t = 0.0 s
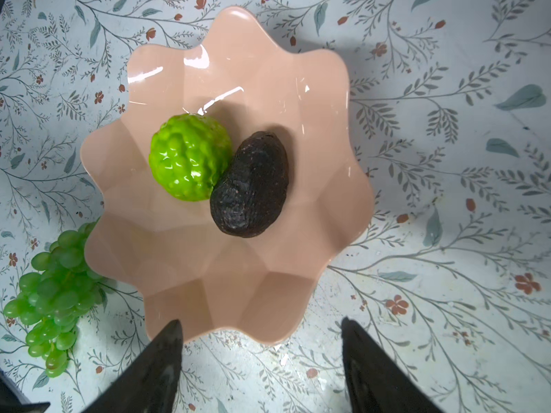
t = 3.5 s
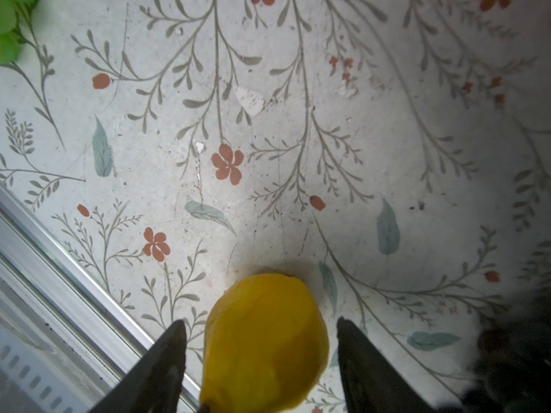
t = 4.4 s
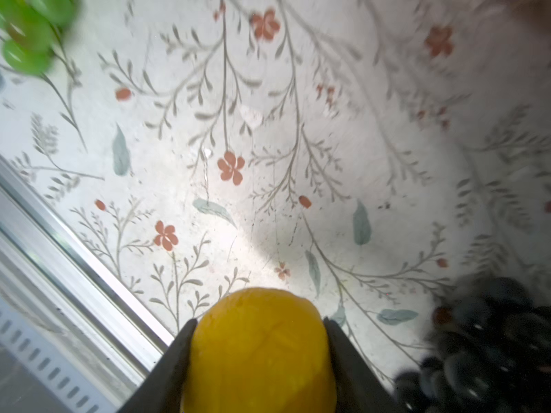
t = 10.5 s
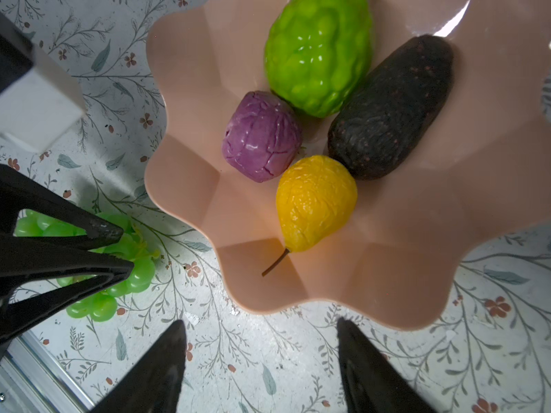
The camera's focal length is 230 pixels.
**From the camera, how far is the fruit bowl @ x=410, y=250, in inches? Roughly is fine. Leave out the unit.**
6

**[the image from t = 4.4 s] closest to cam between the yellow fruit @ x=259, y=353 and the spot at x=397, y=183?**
yellow fruit @ x=259, y=353

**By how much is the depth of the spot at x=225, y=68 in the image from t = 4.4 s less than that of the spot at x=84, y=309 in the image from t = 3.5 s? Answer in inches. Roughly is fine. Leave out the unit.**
1

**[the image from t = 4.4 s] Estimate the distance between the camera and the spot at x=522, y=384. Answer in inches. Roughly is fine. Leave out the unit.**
4

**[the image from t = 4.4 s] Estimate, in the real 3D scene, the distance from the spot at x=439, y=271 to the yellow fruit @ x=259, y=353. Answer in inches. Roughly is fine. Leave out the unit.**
5

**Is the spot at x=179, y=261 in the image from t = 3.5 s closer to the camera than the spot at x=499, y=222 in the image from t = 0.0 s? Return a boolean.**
True

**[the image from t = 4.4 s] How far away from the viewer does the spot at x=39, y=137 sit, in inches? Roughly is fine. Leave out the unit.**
6

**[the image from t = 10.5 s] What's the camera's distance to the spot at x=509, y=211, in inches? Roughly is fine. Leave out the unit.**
5

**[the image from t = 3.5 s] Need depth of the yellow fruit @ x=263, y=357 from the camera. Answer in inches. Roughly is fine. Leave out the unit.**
3

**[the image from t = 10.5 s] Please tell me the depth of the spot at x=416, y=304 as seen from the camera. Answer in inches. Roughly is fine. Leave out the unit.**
5

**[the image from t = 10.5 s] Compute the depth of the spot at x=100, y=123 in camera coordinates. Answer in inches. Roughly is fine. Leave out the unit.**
9

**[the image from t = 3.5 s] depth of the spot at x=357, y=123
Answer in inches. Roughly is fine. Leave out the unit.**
4

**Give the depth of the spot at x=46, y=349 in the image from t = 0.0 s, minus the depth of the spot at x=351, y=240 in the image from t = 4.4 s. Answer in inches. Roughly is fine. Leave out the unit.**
5

